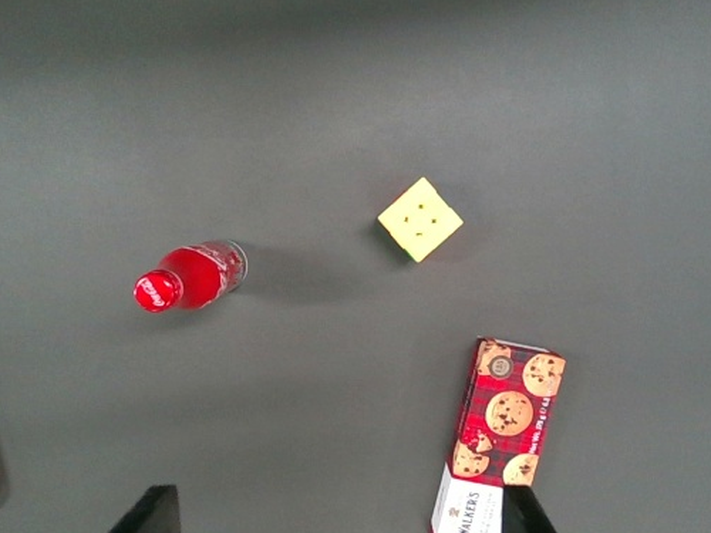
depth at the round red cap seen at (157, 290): 14.8in
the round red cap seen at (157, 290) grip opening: 1.3in
